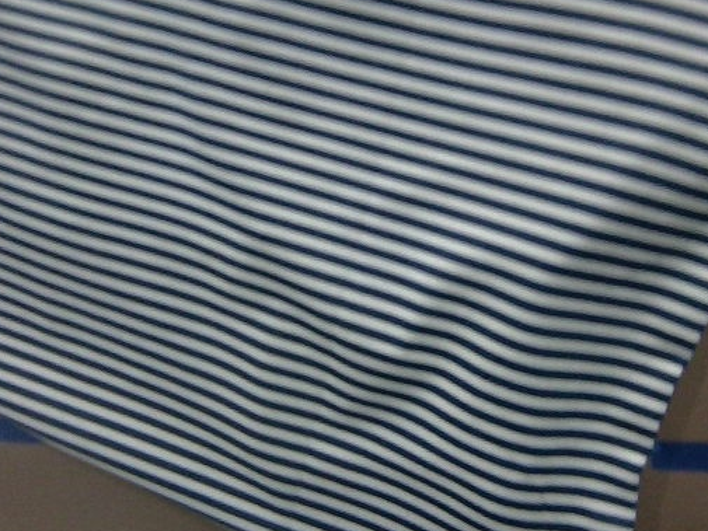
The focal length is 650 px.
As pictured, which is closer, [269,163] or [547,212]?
[547,212]

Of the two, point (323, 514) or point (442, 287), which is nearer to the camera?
point (442, 287)

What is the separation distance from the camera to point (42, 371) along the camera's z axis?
264mm

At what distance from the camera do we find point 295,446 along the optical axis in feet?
0.798

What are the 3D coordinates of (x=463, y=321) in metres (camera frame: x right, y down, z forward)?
(0.037, 0.019, 0.217)

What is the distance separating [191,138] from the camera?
23.2 cm

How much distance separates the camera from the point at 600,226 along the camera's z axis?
200 millimetres

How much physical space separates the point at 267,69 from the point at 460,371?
122mm

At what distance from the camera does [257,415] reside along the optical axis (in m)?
0.245

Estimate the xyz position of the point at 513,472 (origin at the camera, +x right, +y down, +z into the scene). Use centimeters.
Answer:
(5.4, 7.1, 22.0)

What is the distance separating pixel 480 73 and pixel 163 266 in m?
0.133

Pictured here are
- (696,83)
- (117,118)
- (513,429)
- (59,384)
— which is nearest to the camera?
(696,83)

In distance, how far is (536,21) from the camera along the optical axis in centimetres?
19.6

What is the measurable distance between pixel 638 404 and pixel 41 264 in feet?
0.736

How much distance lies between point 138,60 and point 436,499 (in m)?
0.189

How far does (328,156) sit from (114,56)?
87mm

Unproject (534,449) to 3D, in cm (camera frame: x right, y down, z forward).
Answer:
(6.1, 6.2, 21.7)

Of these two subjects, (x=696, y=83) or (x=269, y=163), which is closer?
(x=696, y=83)

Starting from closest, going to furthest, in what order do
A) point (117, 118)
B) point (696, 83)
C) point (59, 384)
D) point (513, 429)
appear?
point (696, 83) < point (513, 429) < point (117, 118) < point (59, 384)

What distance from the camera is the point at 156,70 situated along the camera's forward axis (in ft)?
0.757

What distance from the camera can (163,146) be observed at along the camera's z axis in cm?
23.6

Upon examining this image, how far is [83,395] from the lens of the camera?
262mm

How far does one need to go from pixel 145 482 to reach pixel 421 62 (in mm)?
189
